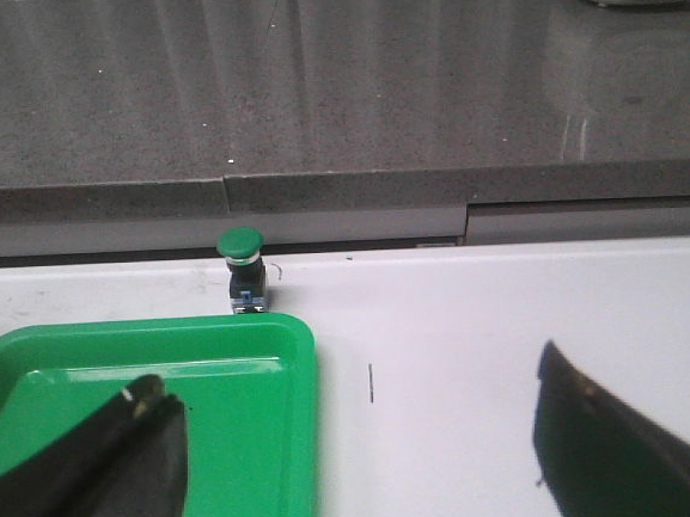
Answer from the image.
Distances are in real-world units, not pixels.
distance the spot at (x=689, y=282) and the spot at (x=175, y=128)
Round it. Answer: 52 centimeters
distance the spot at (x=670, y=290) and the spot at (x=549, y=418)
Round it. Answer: 49 centimeters
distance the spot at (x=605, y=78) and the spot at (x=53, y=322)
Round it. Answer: 63 centimeters
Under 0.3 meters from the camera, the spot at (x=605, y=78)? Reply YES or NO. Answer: NO
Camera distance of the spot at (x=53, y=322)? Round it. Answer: 53 centimeters
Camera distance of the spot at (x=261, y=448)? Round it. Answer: 42 centimeters
